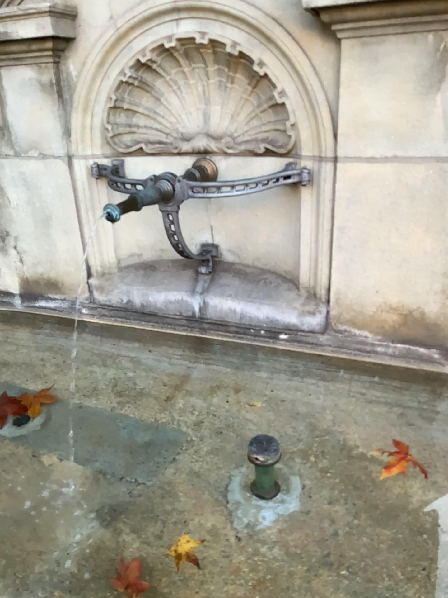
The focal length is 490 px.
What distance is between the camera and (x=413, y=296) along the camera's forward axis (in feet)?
4.72

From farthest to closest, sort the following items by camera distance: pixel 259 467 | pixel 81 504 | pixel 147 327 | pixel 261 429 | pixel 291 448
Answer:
1. pixel 147 327
2. pixel 261 429
3. pixel 291 448
4. pixel 259 467
5. pixel 81 504

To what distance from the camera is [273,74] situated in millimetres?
1396

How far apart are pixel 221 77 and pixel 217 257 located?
60cm

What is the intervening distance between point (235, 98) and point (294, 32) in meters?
0.28

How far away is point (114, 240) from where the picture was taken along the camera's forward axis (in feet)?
6.07

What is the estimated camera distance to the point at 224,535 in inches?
40.4

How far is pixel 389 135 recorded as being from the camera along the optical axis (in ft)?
4.26

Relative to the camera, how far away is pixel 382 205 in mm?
1377

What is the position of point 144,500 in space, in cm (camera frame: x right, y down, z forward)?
(-18, 47, 110)

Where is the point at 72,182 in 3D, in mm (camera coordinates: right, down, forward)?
(-544, -398, 1759)

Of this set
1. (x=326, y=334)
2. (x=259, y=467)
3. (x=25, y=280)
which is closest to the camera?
(x=259, y=467)

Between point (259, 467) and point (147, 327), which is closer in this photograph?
point (259, 467)

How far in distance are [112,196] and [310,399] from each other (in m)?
0.97

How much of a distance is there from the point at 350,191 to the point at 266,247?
1.23ft

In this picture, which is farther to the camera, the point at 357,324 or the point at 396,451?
the point at 357,324

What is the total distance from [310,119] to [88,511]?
1163mm

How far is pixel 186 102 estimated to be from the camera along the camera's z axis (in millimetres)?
1606

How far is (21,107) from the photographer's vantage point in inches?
66.6

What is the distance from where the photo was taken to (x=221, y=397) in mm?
1875

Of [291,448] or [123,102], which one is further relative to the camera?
[123,102]

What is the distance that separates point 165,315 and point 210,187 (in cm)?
57

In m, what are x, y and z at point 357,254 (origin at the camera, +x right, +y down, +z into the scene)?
(0.40, -0.11, 1.46)
